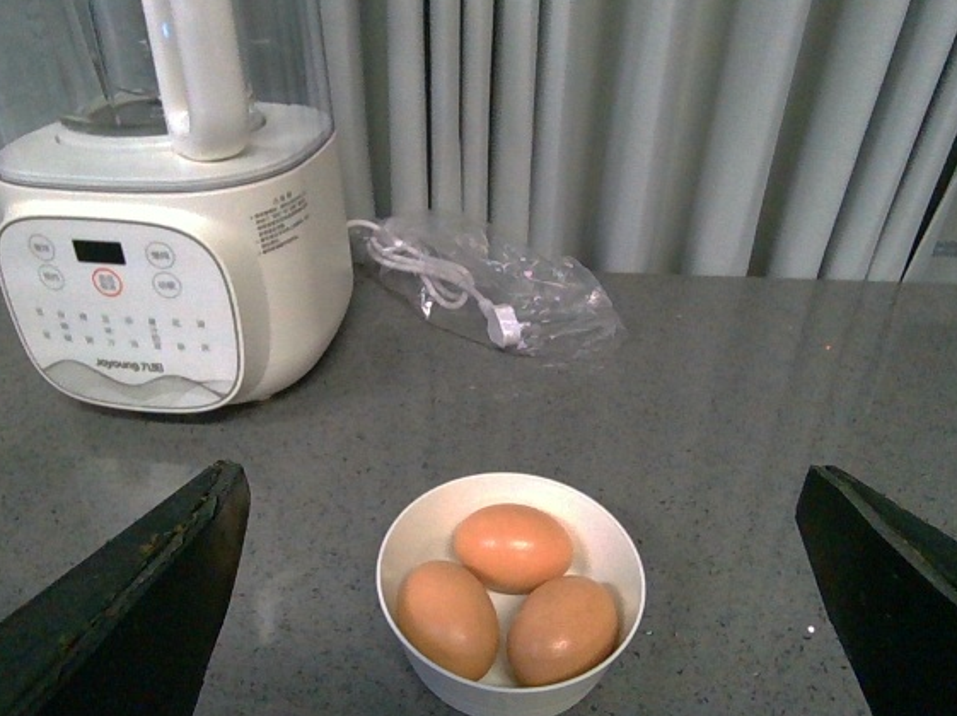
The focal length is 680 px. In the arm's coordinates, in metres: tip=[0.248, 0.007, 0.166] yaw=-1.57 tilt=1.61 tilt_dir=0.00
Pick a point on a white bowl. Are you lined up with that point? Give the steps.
White bowl: at (420, 664)
Where the gripper would land if it went straight down: below the image
Gap right in the image ~ -0.028 m
Gap up in the image ~ 0.101 m
Image right, in the arm's axes = (cos(yaw), sin(yaw)) = (cos(-1.57), sin(-1.57)) = (0.001, -1.000)
Image up, in the arm's axes = (-sin(yaw), cos(yaw)) = (1.000, 0.001)
Move = gap right * image right + gap up * image up = -0.028 * (0.001, -1.000) + 0.101 * (1.000, 0.001) = (0.101, 0.028) m
Target = tip + move = (0.248, 0.007) + (0.101, 0.028) = (0.349, 0.035) m
Length of the move = sqrt(0.101**2 + 0.028**2) = 0.105 m
Lined up (within 0.02 m)? 0.105 >= 0.02, so no
